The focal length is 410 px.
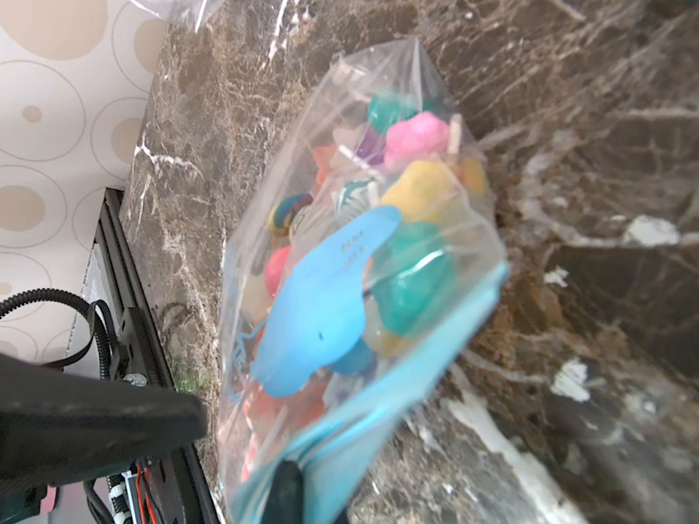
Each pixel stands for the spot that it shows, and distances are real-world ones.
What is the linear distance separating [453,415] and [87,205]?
1.708ft

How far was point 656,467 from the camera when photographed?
0.338ft

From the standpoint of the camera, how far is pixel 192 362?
27.6 centimetres

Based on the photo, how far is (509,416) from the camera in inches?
4.96

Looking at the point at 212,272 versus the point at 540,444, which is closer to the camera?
the point at 540,444

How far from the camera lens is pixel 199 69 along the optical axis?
0.313m

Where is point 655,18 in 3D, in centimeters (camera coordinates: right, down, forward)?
(7.4, -5.6, 10.9)

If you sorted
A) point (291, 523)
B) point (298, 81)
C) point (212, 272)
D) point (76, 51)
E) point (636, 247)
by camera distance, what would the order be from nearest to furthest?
point (291, 523), point (636, 247), point (298, 81), point (212, 272), point (76, 51)

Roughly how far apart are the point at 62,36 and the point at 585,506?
53.1 cm

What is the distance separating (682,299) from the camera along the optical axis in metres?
0.102

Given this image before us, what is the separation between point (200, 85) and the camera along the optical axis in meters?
0.308

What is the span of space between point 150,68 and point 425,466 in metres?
0.489

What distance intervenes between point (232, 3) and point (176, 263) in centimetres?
18.4

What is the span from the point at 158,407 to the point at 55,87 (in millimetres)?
467

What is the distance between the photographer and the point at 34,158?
42.8cm

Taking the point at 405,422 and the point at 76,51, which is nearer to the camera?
the point at 405,422

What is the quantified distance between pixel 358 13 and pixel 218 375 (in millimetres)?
200

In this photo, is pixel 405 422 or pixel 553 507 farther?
pixel 405 422

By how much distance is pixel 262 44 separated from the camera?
245 mm

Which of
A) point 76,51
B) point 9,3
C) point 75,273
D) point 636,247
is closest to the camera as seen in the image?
point 636,247

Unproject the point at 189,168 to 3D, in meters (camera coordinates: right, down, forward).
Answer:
(-0.127, -0.069, 0.309)

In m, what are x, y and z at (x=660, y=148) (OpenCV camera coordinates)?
(0.073, -0.026, 0.106)

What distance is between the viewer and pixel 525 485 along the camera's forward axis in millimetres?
122
